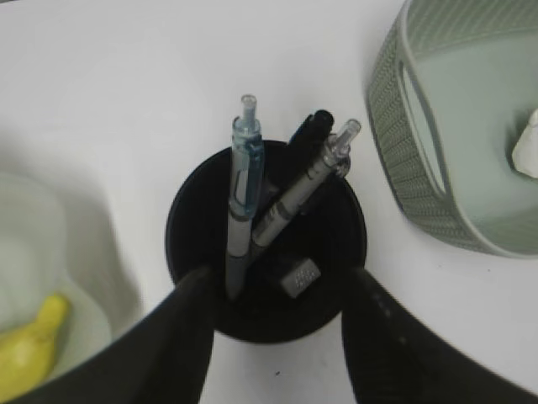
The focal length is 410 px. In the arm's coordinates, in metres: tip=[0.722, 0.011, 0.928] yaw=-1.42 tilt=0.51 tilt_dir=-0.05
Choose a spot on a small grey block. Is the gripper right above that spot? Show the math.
Small grey block: at (299, 277)
Where the gripper would land: (256, 281)
Gap right in the image ~ 0.018 m
Gap up in the image ~ 0.003 m
Image right, in the arm's axes = (cos(yaw), sin(yaw)) = (cos(-1.42), sin(-1.42)) = (0.150, -0.989)
Image up, in the arm's axes = (-sin(yaw), cos(yaw)) = (0.989, 0.150)
Move = gap right * image right + gap up * image up = 0.018 * (0.150, -0.989) + 0.003 * (0.989, 0.150) = (0.006, -0.017) m
Goal = tip + move = (0.722, 0.011) + (0.006, -0.017) = (0.728, -0.006) m
Length of the move = sqrt(0.006**2 + (-0.017)**2) = 0.018 m
Lined up (within 0.02 m)? 0.018 < 0.02, so yes
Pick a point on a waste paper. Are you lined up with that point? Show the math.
Waste paper: at (528, 145)
Where the gripper would land: (256, 281)
Gap right in the image ~ 0.185 m
Gap up in the image ~ 0.085 m
Image right, in the arm's axes = (cos(yaw), sin(yaw)) = (cos(-1.42), sin(-1.42)) = (0.150, -0.989)
Image up, in the arm's axes = (-sin(yaw), cos(yaw)) = (0.989, 0.150)
Move = gap right * image right + gap up * image up = 0.185 * (0.150, -0.989) + 0.085 * (0.989, 0.150) = (0.112, -0.170) m
Goal = tip + move = (0.722, 0.011) + (0.112, -0.170) = (0.834, -0.159) m
Length of the move = sqrt(0.112**2 + (-0.170)**2) = 0.204 m
Lined up (within 0.02 m)? 0.204 >= 0.02, so no
